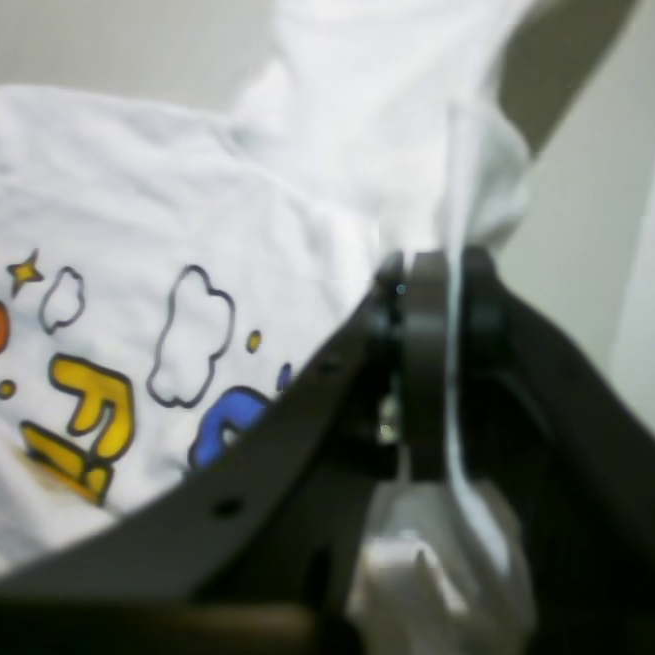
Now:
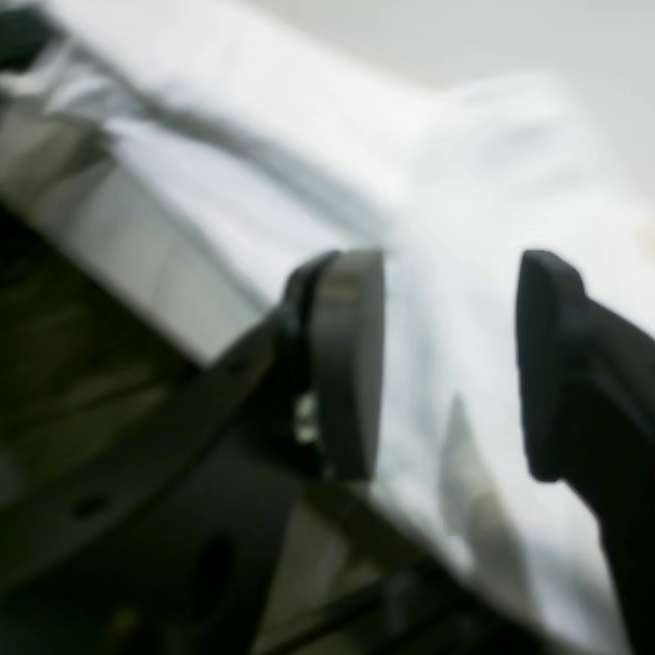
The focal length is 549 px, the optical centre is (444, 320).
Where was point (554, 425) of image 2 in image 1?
on the gripper
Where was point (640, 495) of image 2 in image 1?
on the gripper
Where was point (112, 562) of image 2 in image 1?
on the gripper
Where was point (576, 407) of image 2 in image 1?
on the gripper
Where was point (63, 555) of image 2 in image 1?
on the gripper
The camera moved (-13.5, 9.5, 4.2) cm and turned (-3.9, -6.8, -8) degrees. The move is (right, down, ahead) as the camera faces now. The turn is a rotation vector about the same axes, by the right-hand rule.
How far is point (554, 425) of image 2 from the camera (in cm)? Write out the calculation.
In image 1: it moves with the camera, so can't triangulate
Depth: about 9.2 cm
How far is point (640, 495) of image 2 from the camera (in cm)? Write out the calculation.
In image 1: it moves with the camera, so can't triangulate
Depth: about 7.3 cm
